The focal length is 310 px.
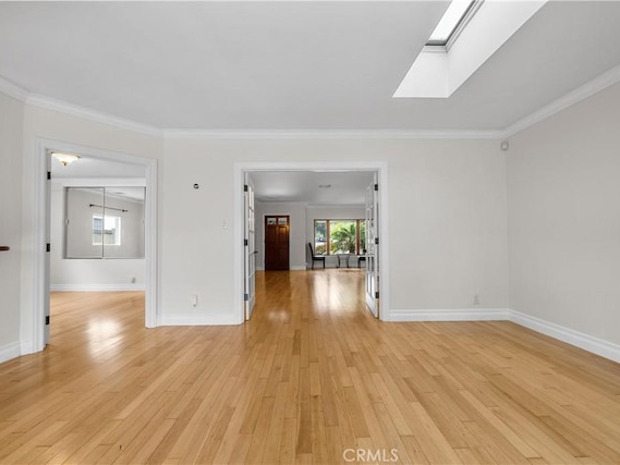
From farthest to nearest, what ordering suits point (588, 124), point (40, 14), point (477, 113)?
point (477, 113), point (588, 124), point (40, 14)

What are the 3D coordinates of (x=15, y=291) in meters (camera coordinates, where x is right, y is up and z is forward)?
(-2.69, -0.54, 2.90)

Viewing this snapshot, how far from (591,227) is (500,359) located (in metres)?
1.51

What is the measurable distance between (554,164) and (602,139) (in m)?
0.54

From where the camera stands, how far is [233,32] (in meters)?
2.10

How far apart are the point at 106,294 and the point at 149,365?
4.58m

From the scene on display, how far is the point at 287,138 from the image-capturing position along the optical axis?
399 cm

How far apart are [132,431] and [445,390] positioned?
195 cm

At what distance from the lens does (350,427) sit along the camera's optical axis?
1.72 meters

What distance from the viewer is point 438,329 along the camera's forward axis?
141 inches

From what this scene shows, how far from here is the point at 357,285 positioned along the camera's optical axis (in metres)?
7.31

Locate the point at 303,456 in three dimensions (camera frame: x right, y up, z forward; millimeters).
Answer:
(-30, -1086, 1497)

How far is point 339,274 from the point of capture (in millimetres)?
9720

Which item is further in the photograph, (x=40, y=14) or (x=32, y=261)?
(x=32, y=261)

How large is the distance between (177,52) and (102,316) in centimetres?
382

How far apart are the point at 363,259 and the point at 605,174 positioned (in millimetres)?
9235

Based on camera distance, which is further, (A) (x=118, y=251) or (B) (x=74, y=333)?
(A) (x=118, y=251)

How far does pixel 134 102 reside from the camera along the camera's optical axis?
3173mm

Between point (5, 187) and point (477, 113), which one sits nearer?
point (5, 187)

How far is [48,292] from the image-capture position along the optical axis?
10.7 ft

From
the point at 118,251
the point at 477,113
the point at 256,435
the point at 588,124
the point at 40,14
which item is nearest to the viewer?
the point at 256,435

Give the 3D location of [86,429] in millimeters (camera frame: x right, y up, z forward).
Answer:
(-1238, -1095, 1752)

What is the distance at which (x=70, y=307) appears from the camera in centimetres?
507
